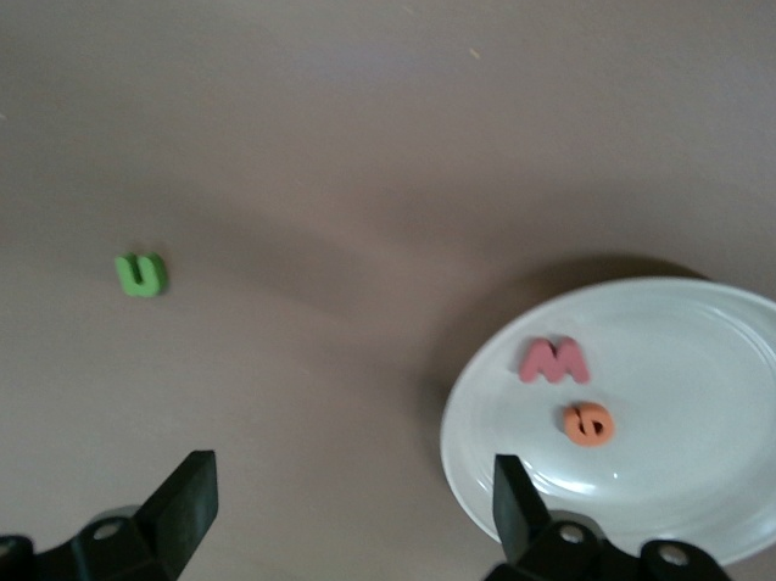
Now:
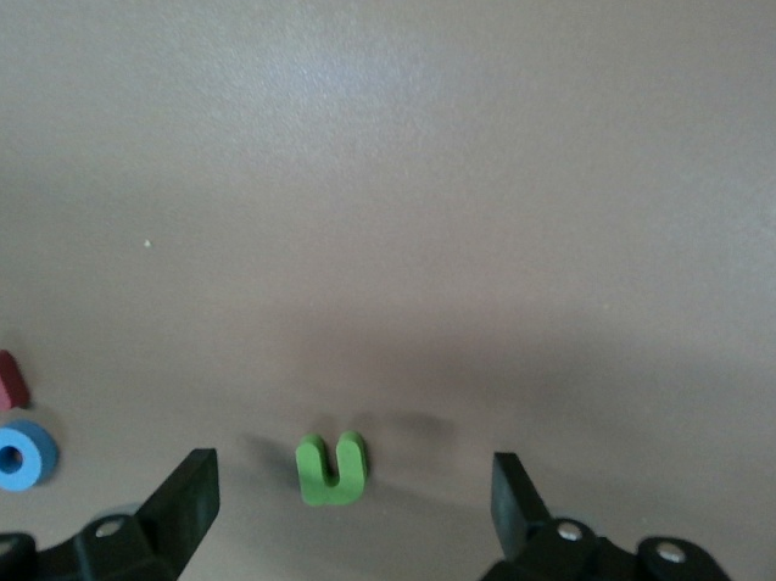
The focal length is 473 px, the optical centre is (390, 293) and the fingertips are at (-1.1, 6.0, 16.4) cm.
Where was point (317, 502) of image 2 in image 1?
[133, 293]
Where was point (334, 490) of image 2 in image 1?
[139, 286]
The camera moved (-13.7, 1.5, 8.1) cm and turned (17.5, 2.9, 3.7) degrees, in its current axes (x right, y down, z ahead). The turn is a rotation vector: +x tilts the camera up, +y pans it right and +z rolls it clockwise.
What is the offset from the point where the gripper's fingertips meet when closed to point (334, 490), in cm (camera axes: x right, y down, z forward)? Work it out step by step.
Same point in image 1: (139, 286)
Lens distortion: small
With the camera's turn undone = (139, 286) rotated by (-17.5, -2.9, -3.7) degrees = (99, 455)
Parallax in x = 99 − 334 = -235 px
Pixels from centre = 99 − 390 = -291 px
Depth = (focal length × move right − pixels from centre × move ahead) ÷ parallax = (473 × (-13.7) − (-291) × 8.1) ÷ (-235) = (-6480.1 − (-2357.1)) ÷ (-235) = -4123 ÷ (-235) = 17.5 cm
Right of the camera = (x − centre x) × depth ÷ focal length = (334 − 390) × 17.5 ÷ 473 = -2.1 cm
Down from the camera = (y − centre y) × depth ÷ focal length = (490 − 293) × 17.5 ÷ 473 = 7.3 cm
Offset = (right, down, depth) − fingertips = (-2.1, 7.3, 17.5) − (-1.1, 6.0, 16.4) = (-1.0, 1.3, 1.1) cm
Would the fingertips close on that exact spot? maybe
